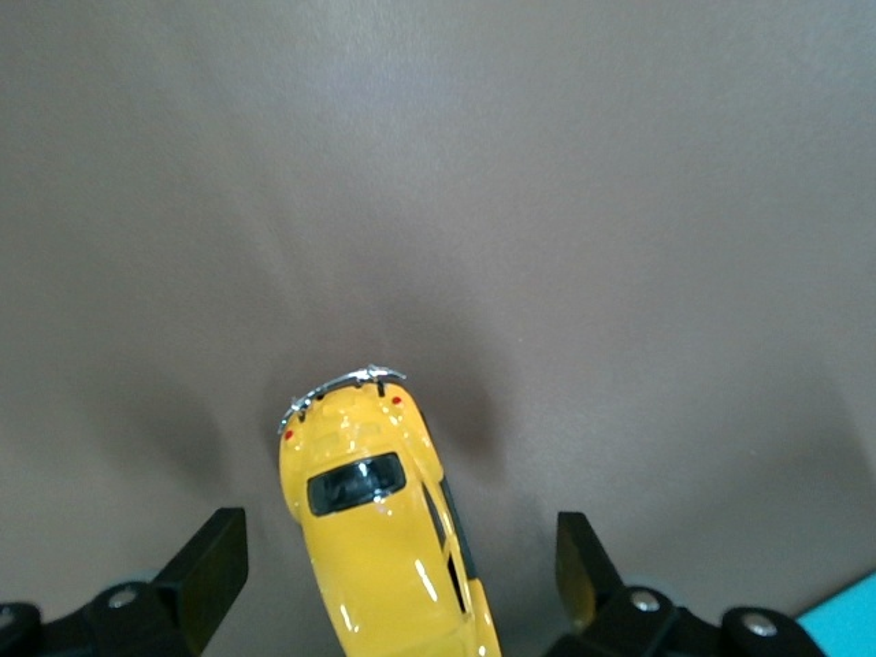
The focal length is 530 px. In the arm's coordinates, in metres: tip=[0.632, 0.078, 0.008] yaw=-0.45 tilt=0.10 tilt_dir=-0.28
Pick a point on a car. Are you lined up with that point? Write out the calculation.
Car: pixel (377, 534)
Going straight down, the gripper lands at: (406, 523)
Error right in the image ≈ -0.009 m
Error up in the image ≈ 0.007 m, after correcting for the viewing angle (in raw pixels, the point is below the landing spot)
Image right, in the arm's axes = (cos(yaw), sin(yaw)) = (cos(-0.45), sin(-0.45)) = (0.900, -0.435)
Image up, in the arm's axes = (-sin(yaw), cos(yaw)) = (0.435, 0.900)
Move = error right × image right + error up × image up = -0.009 × (0.900, -0.435) + 0.007 × (0.435, 0.900) = (-0.005, 0.010) m
New position = tip + move = (0.632, 0.078) + (-0.005, 0.010) = (0.627, 0.088) m
Length of the move = √((-0.005)² + 0.010²) = 0.011 m
Lined up (within 0.02 m)? 0.011 < 0.02, so yes
